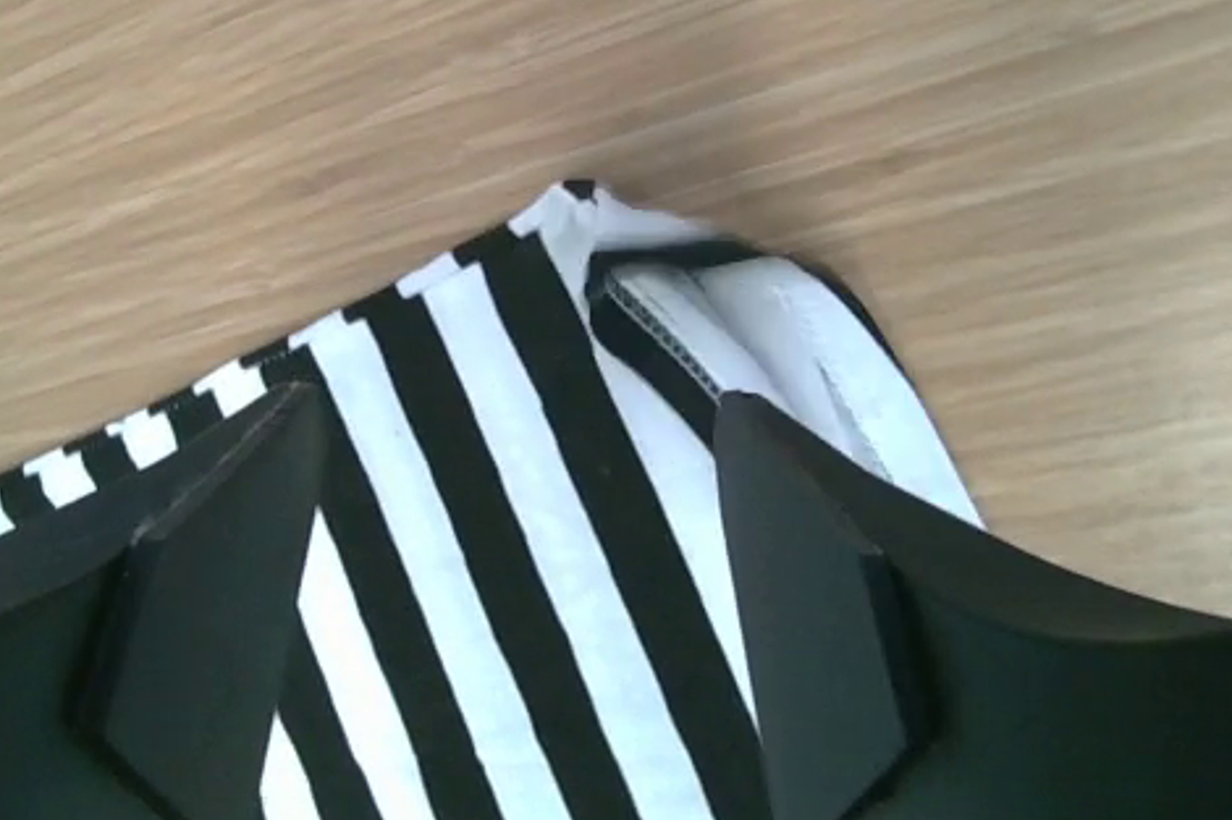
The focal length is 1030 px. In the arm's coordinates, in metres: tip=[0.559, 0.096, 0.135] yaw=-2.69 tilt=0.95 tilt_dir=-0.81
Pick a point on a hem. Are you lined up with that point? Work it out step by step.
Hem: at (664, 331)
Where the gripper would land if lowered straight down: (687, 374)
Error right in the image ≈ -0.006 m
Error up in the image ≈ 0.010 m
Image right, in the arm's axes = (cos(yaw), sin(yaw)) = (cos(-2.69), sin(-2.69)) = (-0.900, -0.436)
Image up, in the arm's axes = (-sin(yaw), cos(yaw)) = (0.436, -0.900)
Move = error right * image right + error up * image up = -0.006 * (-0.900, -0.436) + 0.010 * (0.436, -0.900) = (0.010, -0.006) m
Goal = tip + move = (0.559, 0.096) + (0.010, -0.006) = (0.569, 0.090) m
Distance to move = sqrt(0.010^2 + (-0.006)^2) = 0.012 m
Lined up (within 0.02 m)? 0.012 < 0.02, so yes
